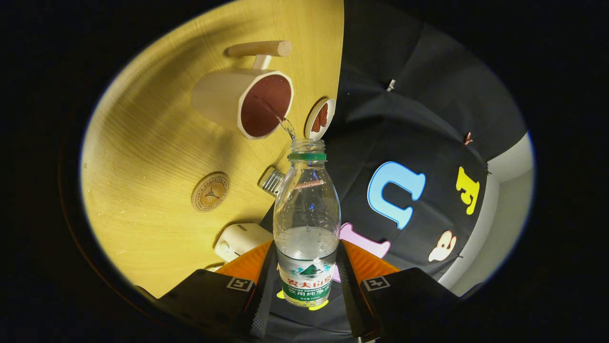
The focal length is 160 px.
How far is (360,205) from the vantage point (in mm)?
677

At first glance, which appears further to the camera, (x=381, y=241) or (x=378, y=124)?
(x=378, y=124)

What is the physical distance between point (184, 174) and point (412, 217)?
87.9 centimetres

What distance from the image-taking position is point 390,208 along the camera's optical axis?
663 mm

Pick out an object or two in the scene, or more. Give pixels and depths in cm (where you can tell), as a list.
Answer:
- clear plastic bottle (306,214)
- yellow table (143,143)
- small white dish (319,117)
- round wooden coaster (210,191): 24.2 cm
- cream cup (245,102)

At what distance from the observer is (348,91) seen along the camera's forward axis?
82.9 centimetres

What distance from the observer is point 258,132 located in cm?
15.1

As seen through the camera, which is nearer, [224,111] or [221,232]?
[224,111]

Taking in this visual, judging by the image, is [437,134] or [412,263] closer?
[412,263]

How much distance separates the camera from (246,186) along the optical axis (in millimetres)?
372

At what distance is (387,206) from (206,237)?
72.2cm

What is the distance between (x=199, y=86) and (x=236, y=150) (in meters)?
0.175

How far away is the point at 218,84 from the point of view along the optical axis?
100 mm

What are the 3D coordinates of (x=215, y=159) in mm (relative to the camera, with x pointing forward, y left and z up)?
(229, 160, 36)

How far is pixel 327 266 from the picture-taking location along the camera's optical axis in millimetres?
113

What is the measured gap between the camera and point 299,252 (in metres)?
0.107

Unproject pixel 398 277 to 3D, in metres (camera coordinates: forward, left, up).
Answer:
(0.064, -0.055, -0.071)

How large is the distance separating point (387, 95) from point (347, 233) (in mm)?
957
